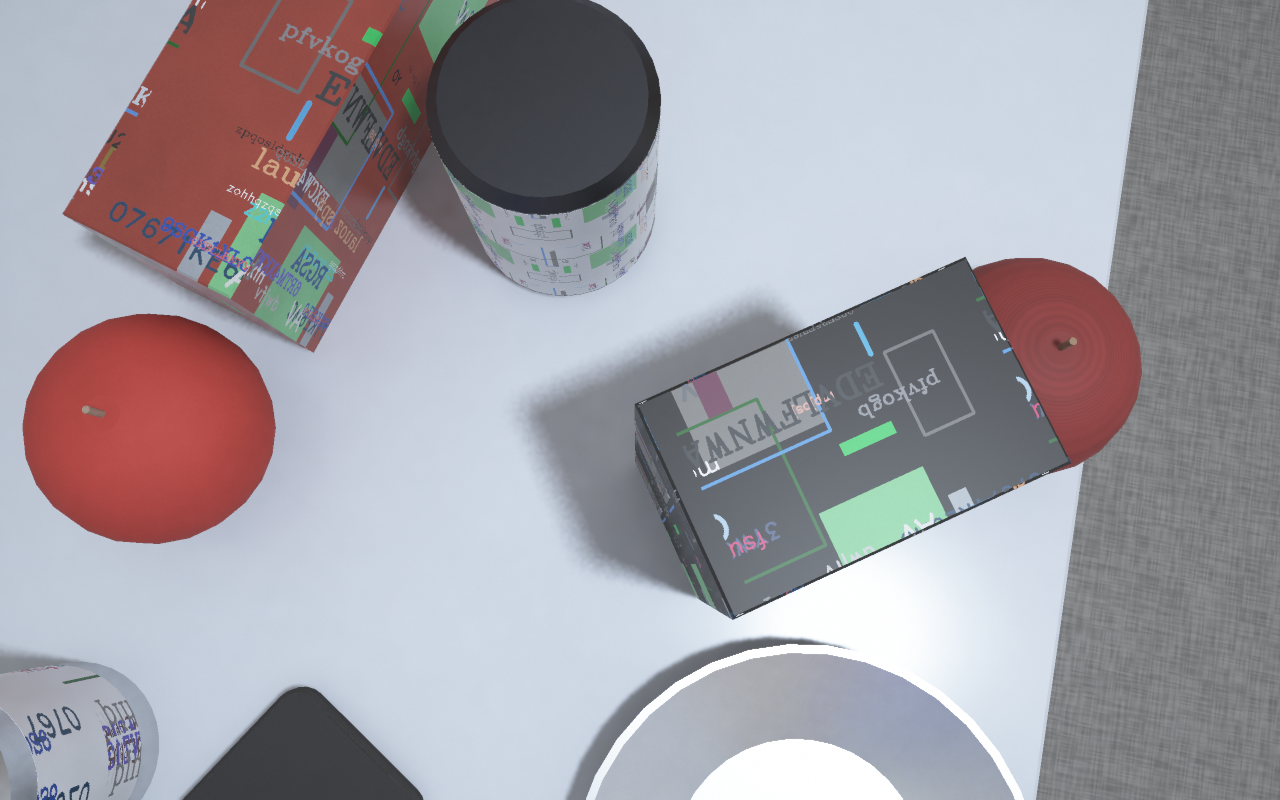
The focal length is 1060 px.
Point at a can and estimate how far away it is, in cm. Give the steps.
Pixel: (550, 139)
Edge pixels: (436, 148), (658, 148)
Size in the image = 658 − 436 = 222 px
Actual size ≈ 6.9 cm
Distance from the camera = focal length × actual size / size in the image = 1060 × 6.9 / 222 = 32.9 cm
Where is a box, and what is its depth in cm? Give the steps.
Pixel: (842, 440)
Edge pixels: (793, 334), (891, 546)
Size in the image = √((891 − 793)² + (546 − 334)²) = 234 px
Actual size ≈ 5.9 cm
Distance from the camera = focal length × actual size / size in the image = 1060 × 5.9 / 234 = 26.7 cm
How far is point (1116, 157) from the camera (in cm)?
44.3
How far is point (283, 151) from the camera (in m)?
0.35
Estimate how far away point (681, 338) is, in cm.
43.0
